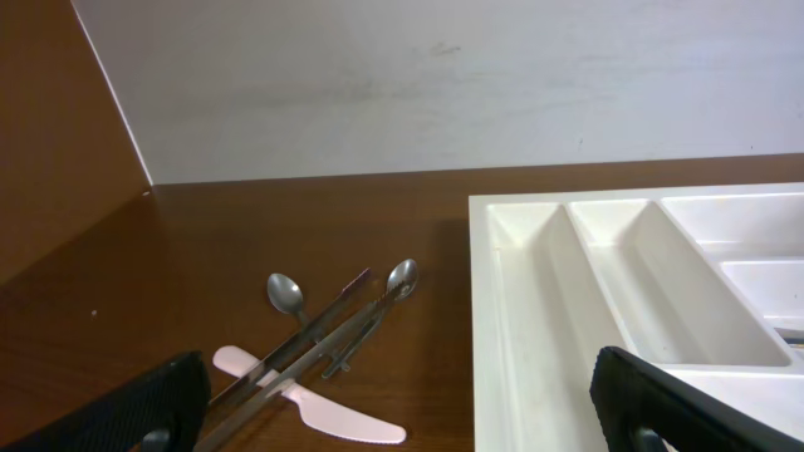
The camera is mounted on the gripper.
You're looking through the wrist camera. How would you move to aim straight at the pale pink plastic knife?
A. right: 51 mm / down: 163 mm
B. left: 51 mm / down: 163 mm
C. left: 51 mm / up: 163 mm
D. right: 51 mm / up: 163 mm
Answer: B
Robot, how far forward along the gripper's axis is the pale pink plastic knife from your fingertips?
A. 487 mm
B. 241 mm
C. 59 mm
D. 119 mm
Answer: D
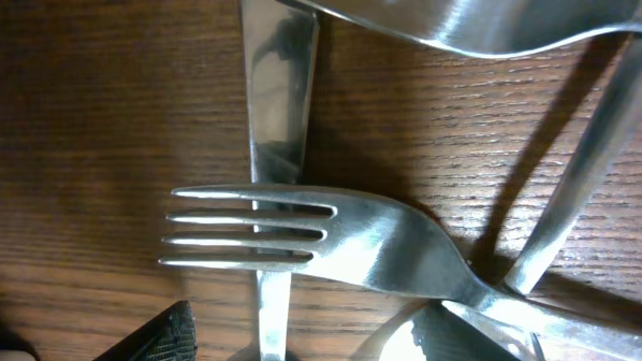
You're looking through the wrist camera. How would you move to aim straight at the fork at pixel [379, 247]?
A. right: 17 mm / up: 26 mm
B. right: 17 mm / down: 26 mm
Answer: A
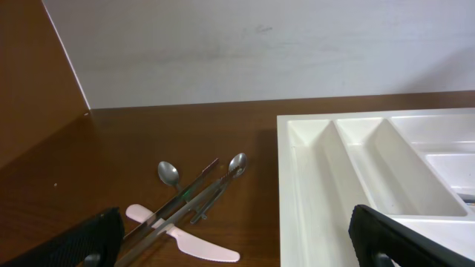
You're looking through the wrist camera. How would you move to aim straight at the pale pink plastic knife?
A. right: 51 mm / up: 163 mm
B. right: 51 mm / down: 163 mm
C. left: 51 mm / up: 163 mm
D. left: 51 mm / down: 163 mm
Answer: D
